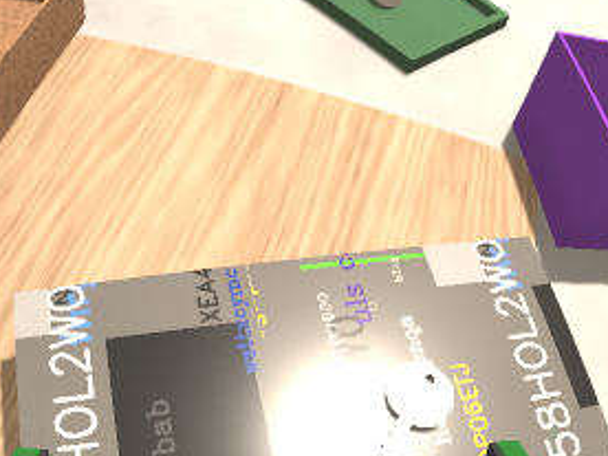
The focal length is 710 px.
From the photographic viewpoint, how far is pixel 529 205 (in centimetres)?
37.9

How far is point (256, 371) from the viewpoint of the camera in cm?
25.4

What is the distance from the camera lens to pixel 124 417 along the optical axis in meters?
0.235

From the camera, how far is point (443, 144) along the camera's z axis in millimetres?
396

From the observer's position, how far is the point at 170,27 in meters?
0.427

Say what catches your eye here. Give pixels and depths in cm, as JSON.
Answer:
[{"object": "key", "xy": [415, 402], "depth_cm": 25.3}]

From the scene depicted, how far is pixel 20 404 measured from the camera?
0.758 feet
